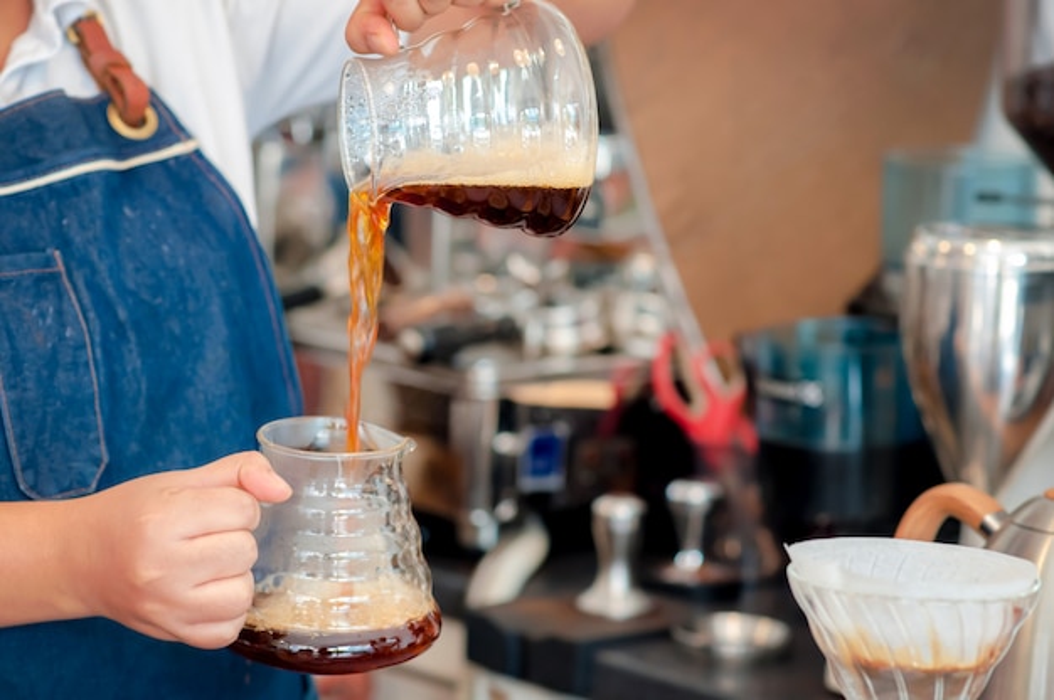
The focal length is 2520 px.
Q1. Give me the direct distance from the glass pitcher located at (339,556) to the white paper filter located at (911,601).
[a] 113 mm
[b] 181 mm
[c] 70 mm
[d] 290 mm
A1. d

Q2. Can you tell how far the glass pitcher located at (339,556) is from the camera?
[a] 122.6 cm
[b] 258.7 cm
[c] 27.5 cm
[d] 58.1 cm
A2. a

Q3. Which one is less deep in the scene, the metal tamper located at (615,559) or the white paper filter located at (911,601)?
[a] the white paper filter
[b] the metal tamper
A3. a

